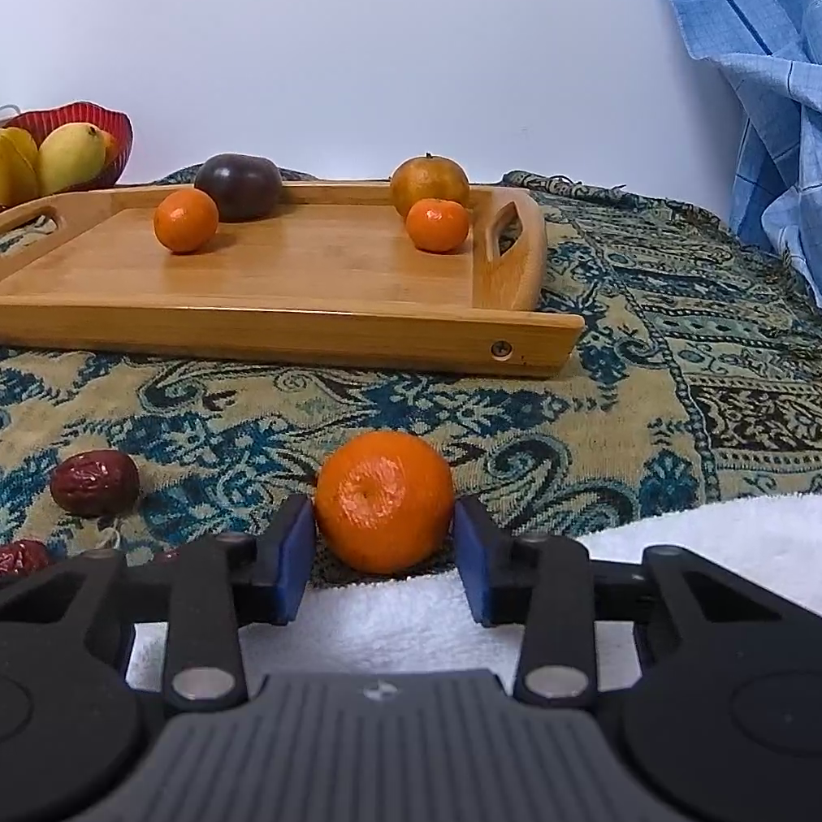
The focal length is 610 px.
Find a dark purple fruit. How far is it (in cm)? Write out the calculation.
Position in the image: (243, 184)
Edge pixels: (196, 188), (283, 188)
Size in pixels = 283 - 196 = 87 px
Actual size ≈ 6.4 cm
Distance = focal length × actual size / size in pixels = 610 × 6.4 / 87 = 44.9 cm
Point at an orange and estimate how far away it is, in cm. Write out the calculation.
Position in the image: (382, 504)
Edge pixels: (371, 573), (395, 431)
Size in pixels = √((395 - 371)² + (573 - 431)²) = 144 px
Actual size ≈ 3.5 cm
Distance = focal length × actual size / size in pixels = 610 × 3.5 / 144 = 14.8 cm
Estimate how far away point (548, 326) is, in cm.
22.5
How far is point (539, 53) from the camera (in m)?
0.66
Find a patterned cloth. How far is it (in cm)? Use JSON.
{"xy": [707, 382], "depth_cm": 24.3}
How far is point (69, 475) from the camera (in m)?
0.18
